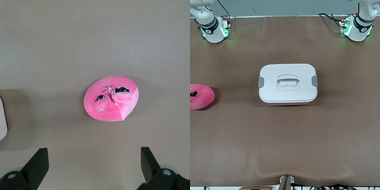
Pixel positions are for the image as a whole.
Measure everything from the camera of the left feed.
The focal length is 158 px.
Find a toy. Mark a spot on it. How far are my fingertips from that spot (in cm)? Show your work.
Where the fingertips would meet: at (95, 150), depth ≈ 16.4 cm
Toy: at (112, 98), depth ≈ 44.7 cm
Forward = object depth − fingertip depth = 44.7 − 16.4 = 28.3 cm
Right of the fingertips ≈ 3.0 cm
Down from the fingertips ≈ -4.4 cm
Straight-line distance = √(forward² + right² + down²) = √(28.3² + 3.0² + (-4.4)²) = 28.8 cm
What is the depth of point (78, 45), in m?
0.58
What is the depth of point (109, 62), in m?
0.58
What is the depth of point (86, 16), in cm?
55.8
